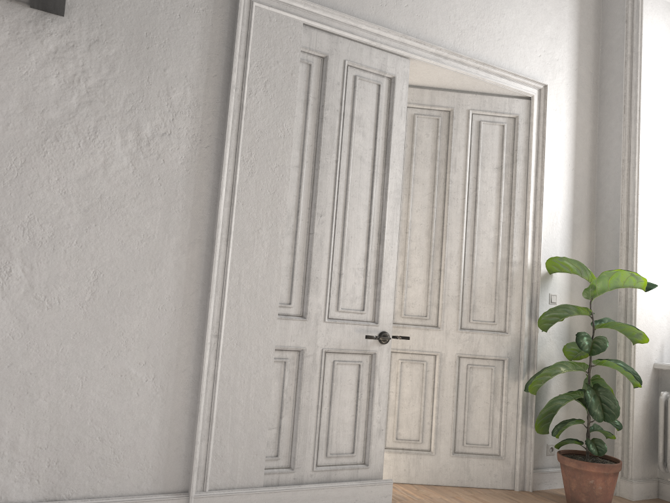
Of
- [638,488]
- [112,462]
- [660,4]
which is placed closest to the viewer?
[112,462]

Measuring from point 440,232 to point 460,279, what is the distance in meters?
0.36

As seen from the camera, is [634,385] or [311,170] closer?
[311,170]

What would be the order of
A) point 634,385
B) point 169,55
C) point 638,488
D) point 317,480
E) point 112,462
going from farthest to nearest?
point 638,488, point 634,385, point 317,480, point 169,55, point 112,462

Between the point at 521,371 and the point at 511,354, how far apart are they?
0.13m

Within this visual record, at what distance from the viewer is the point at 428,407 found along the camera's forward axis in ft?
13.3

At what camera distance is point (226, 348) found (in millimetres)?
3128

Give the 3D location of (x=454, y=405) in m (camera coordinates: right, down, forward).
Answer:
(0.83, 1.03, 4.03)

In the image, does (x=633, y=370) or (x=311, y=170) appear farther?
(x=633, y=370)

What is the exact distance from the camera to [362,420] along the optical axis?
3529mm

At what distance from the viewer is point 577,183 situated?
446 cm

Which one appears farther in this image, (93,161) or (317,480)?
(317,480)

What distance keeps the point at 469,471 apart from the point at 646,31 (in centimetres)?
350

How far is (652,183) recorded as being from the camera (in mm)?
4300

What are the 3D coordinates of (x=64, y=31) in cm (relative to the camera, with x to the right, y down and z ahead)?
(-133, -111, 285)

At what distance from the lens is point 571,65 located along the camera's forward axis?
4.51 m

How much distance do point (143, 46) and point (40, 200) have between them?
955 millimetres

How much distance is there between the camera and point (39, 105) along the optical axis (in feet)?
9.13

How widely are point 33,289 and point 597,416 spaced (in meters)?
3.28

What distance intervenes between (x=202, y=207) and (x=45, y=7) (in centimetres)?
119

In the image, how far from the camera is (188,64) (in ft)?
10.3

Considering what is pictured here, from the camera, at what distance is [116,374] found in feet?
9.41

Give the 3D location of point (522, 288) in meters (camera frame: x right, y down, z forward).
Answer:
(1.34, 0.23, 4.16)
